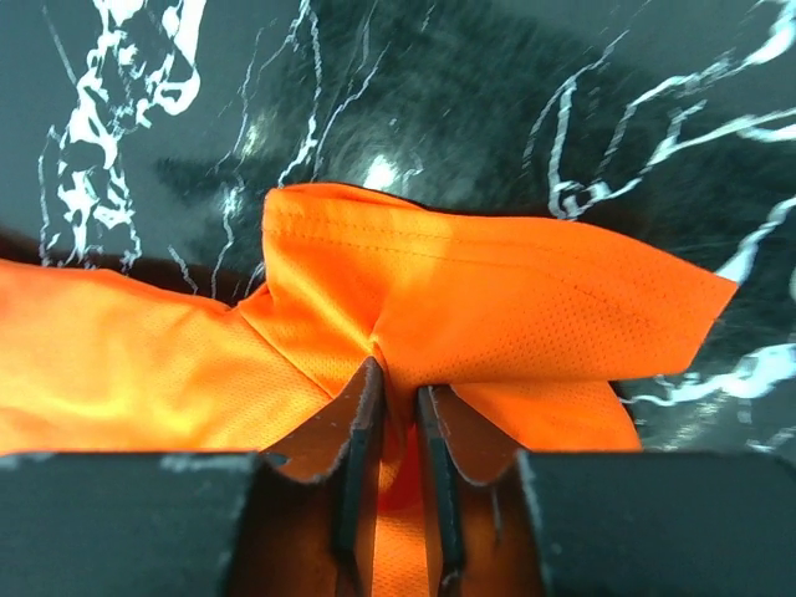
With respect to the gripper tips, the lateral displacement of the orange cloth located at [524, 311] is 3 cm to the right.
